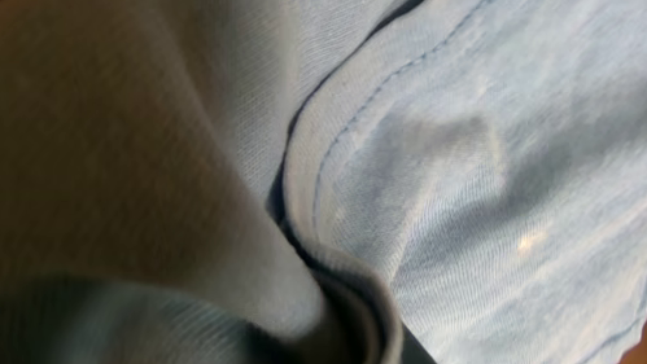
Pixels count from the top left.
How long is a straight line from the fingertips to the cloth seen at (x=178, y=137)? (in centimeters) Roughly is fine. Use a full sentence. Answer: The distance separating the cloth seen at (x=178, y=137) from the fingertips is 6cm.
